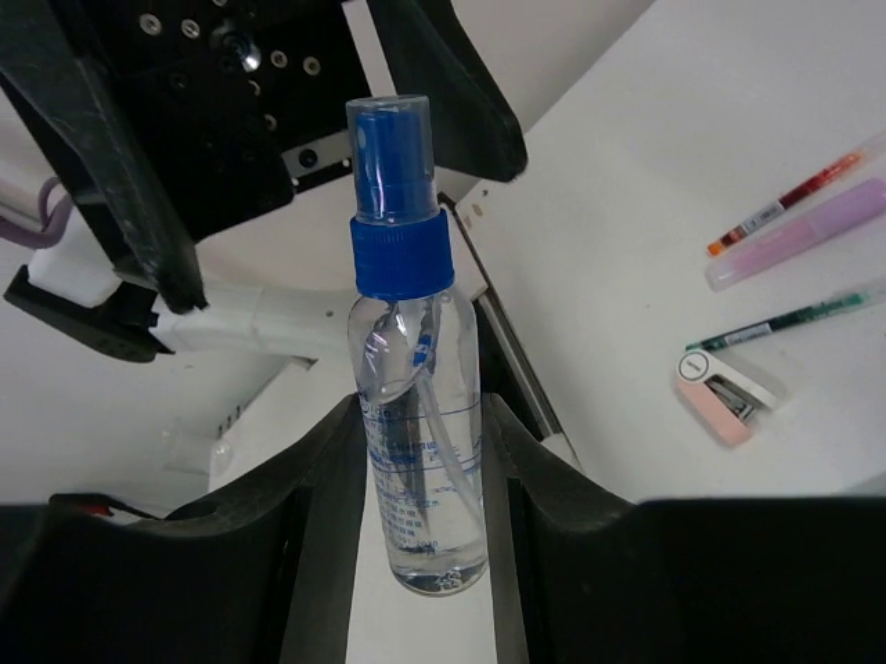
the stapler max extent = 5.7 cm
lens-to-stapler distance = 36.5 cm
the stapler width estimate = 3.8 cm
